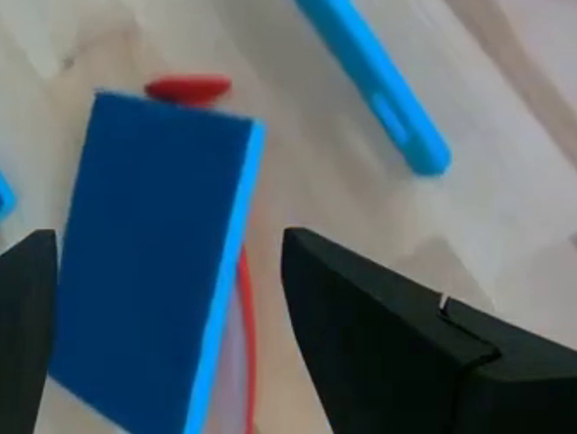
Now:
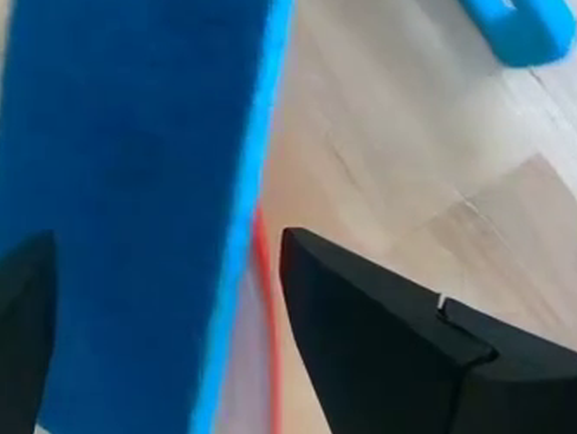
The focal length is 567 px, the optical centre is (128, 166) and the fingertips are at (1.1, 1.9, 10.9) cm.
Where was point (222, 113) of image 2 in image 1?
[217, 197]
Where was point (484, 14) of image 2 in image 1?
[399, 140]
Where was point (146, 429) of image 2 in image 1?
[158, 398]
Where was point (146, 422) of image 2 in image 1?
[158, 393]
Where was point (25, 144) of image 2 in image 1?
[92, 206]
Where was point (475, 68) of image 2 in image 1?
[395, 174]
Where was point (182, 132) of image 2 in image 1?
[192, 207]
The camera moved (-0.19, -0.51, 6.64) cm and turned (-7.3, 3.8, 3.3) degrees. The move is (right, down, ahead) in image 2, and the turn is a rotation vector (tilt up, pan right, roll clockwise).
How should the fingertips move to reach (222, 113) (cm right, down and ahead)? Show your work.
Same point in image 1: (217, 197)
Lens distortion: small
With the camera's turn undone = (217, 197) rotated by (7.3, -3.8, -3.3) degrees = (178, 121)
Shift in x = 178 - 222 = -44 px
Pixels from centre = 178 - 128 = 50 px
Depth = (focal length · move right - pixels from centre · move ahead) / shift = (567 · (-0.19) - 50 · 6.64) / (-44) = (-107.73 - 332) / (-44) = -439.73 / (-44) = 10.0 cm
Right of the camera = (x - centre x) · depth / focal length = (222 - 128) · 10.0 / 567 = 1.7 cm
Down from the camera = (y - centre y) · depth / focal length = (113 - 166) · 10.0 / 567 = -0.9 cm
Offset = (right, down, depth) - fingertips = (1.7, -0.9, 10.0) - (1.1, 1.9, 10.9) = (0.6, -2.8, -0.9) cm
If I closed now, would that point be between the fingertips? no
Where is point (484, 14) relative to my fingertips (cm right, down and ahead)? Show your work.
Same point in image 1: (399, 140)
Lens distortion: small
With the camera's turn undone = (399, 140) rotated by (7.3, -3.8, -3.3) degrees = (354, 54)
Shift in x = 354 - 484 = -130 px
Pixels from centre = 354 - 128 = 226 px
Depth = (focal length · move right - pixels from centre · move ahead) / shift = (567 · (-0.19) - 226 · 6.64) / (-130) = (-107.73 - 1500.64) / (-130) = -1608.37 / (-130) = 12.4 cm
Right of the camera = (x - centre x) · depth / focal length = (484 - 128) · 12.4 / 567 = 7.8 cm
Down from the camera = (y - centre y) · depth / focal length = (14 - 166) · 12.4 / 567 = -3.3 cm
Offset = (right, down, depth) - fingertips = (7.8, -3.3, 12.4) - (1.1, 1.9, 10.9) = (6.7, -5.2, 1.5) cm
If I closed now, would that point be between the fingertips? no
